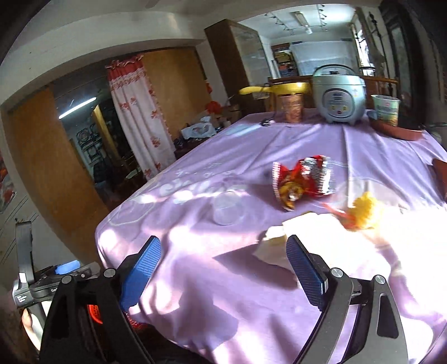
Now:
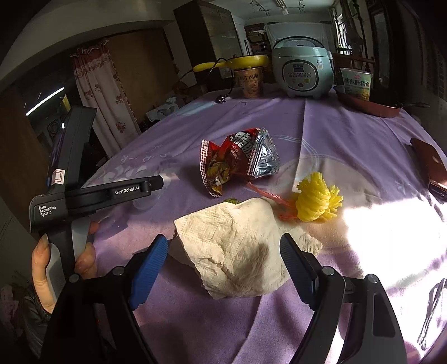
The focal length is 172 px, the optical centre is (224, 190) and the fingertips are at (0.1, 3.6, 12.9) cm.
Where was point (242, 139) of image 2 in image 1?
[310, 163]
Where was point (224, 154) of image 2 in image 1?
[294, 176]
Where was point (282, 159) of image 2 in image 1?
[337, 181]
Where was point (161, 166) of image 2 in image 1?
[226, 183]
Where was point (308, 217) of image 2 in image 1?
[365, 224]
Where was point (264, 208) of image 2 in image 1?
[335, 219]
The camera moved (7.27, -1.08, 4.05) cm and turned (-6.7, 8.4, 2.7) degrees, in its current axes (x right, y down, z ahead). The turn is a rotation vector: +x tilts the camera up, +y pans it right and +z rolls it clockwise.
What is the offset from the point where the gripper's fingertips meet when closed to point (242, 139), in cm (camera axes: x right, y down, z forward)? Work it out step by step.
Match in image 1: (310, 163)
Lens distortion: too large to triangulate
Estimated depth ≈ 21.6 cm
Right of the camera ≈ 2.3 cm
Down from the camera ≈ -6.6 cm
Offset = (right, down, depth) - fingertips = (2.3, -6.6, 21.6) - (0.1, 3.6, 12.9) = (2.2, -10.2, 8.7) cm
Between the fingers? no
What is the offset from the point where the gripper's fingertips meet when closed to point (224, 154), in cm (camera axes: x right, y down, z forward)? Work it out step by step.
Match in image 1: (294, 176)
Lens distortion: too large to triangulate
Estimated depth ≈ 22.4 cm
Right of the camera = (x - centre x) * depth / focal length = (224 - 224) * 22.4 / 172 = 0.0 cm
Down from the camera = (y - centre y) * depth / focal length = (154 - 190) * 22.4 / 172 = -4.7 cm
Offset = (right, down, depth) - fingertips = (0.0, -4.7, 22.4) - (0.1, 3.6, 12.9) = (-0.1, -8.3, 9.5) cm
Between the fingers? no
